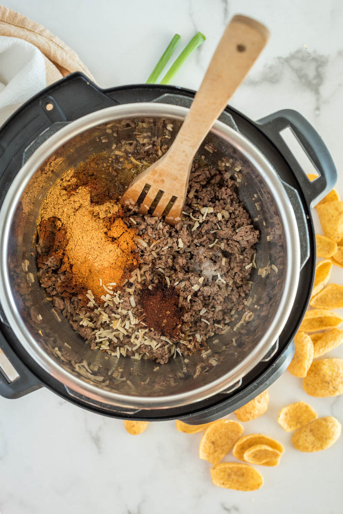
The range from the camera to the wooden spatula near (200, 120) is 436 mm.
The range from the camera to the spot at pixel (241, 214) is 531 mm.
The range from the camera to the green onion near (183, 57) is 586 mm.
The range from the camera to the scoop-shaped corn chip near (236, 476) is 606 mm.
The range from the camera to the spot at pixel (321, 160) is 497 mm.
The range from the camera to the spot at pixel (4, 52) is 546 mm.
